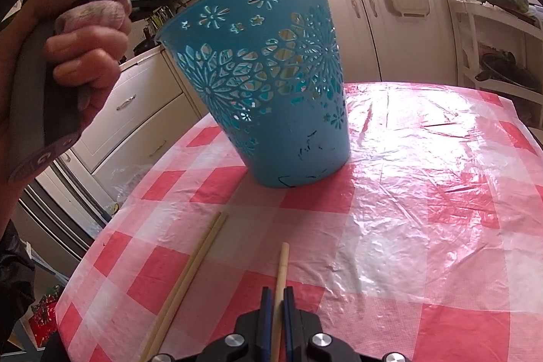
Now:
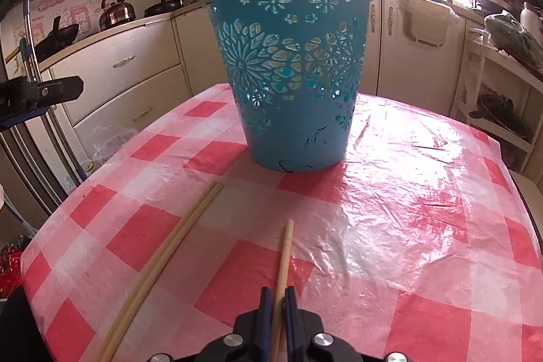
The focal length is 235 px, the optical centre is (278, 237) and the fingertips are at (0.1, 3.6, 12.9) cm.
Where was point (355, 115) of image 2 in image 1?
[355, 107]
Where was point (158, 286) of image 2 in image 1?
[174, 327]
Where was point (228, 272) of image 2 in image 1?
[237, 307]
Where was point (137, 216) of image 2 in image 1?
[151, 259]
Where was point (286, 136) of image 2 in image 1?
[277, 151]
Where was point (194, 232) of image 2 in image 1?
[203, 268]
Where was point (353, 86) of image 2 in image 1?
[334, 78]
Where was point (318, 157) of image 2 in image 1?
[318, 164]
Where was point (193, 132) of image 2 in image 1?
[196, 162]
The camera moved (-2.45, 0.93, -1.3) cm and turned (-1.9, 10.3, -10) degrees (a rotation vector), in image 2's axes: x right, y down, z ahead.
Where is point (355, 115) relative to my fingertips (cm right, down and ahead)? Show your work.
In image 1: (355, 107)
Lens distortion: too large to triangulate
Estimated depth ≈ 27.3 cm
Right of the camera ≈ 10.4 cm
Down from the camera ≈ -16.5 cm
Offset = (right, down, depth) - fingertips = (10.4, -16.5, 27.3) - (0.1, 3.6, 12.9) = (10.3, -20.1, 14.4) cm
Between the fingers? no
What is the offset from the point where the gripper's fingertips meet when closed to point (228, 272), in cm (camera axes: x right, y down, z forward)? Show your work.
In image 1: (237, 307)
Lens distortion: small
Corrected for the turn = (237, 307) rotated by (1.9, -10.3, 10) degrees = (181, 290)
Shift in x = 181 - 228 = -47 px
Pixels from centre = 181 - 278 = -97 px
Depth = (focal length * move right - pixels from centre * move ahead) / shift = (235 * (-2.45) - (-97) * (-1.3)) / (-47) = (-575.75 - 126.1) / (-47) = -701.85 / (-47) = 14.9 cm
Right of the camera = (x - centre x) * depth / focal length = (228 - 278) * 14.9 / 235 = -3.2 cm
Down from the camera = (y - centre y) * depth / focal length = (272 - 237) * 14.9 / 235 = 2.2 cm
Offset = (right, down, depth) - fingertips = (-3.2, 2.2, 14.9) - (0.1, 3.6, 12.9) = (-3.3, -1.4, 2.0) cm
Between the fingers? no
